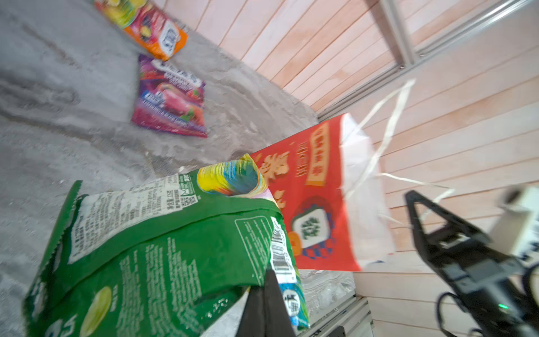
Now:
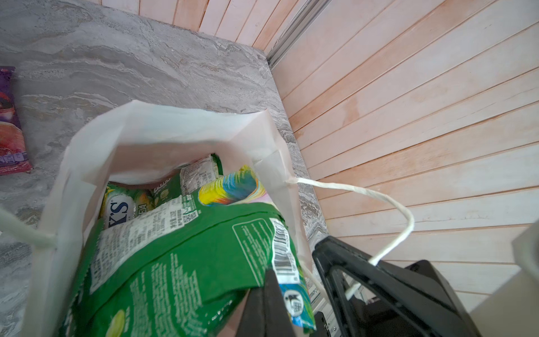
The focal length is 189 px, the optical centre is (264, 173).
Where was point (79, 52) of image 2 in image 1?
[228, 83]
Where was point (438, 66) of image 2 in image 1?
[447, 150]
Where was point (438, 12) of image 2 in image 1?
[447, 117]
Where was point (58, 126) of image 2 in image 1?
[214, 119]
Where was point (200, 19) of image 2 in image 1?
[288, 81]
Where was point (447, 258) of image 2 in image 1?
hidden
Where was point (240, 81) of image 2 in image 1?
[301, 126]
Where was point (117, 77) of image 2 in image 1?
[242, 101]
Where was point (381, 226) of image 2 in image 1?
[397, 266]
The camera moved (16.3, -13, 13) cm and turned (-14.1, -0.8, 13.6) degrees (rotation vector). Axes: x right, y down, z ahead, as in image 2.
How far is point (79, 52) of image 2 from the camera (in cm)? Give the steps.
In image 1: (228, 83)
Lens distortion: small, but non-square pixels can throw off triangulation
Estimated depth ≈ 33.2 cm
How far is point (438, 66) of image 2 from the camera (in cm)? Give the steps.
In image 1: (447, 150)
Lens distortion: small, but non-square pixels can throw off triangulation
Estimated depth ≈ 41.5 cm
